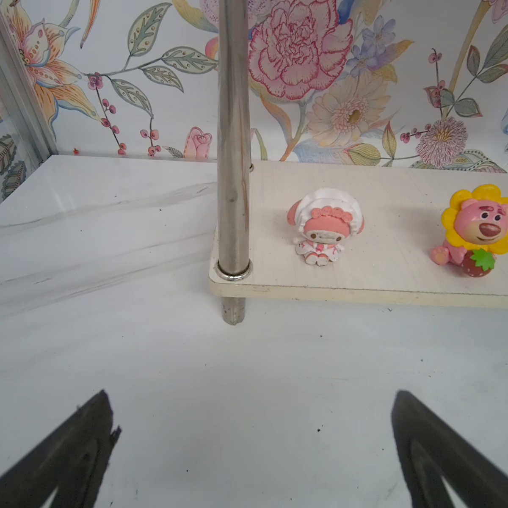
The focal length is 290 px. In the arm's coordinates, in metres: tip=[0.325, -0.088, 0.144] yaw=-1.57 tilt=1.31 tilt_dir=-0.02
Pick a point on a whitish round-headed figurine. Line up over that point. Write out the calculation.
Whitish round-headed figurine: pixel (326, 217)
Where the gripper would land: (241, 495)
Gap right in the image ≈ 0.056 m
Gap up in the image ≈ 0.133 m
Image right, in the arm's axes = (cos(yaw), sin(yaw)) = (cos(-1.57), sin(-1.57)) = (0.001, -1.000)
Image up, in the arm's axes = (-sin(yaw), cos(yaw)) = (1.000, 0.001)
Move = gap right * image right + gap up * image up = 0.056 * (0.001, -1.000) + 0.133 * (1.000, 0.001) = (0.133, -0.056) m
New position = tip + move = (0.325, -0.088) + (0.133, -0.056) = (0.458, -0.144) m
Distance to move = sqrt(0.133^2 + (-0.056)^2) = 0.144 m
Already lined up (within 0.02 m)? 0.144 >= 0.02, so no
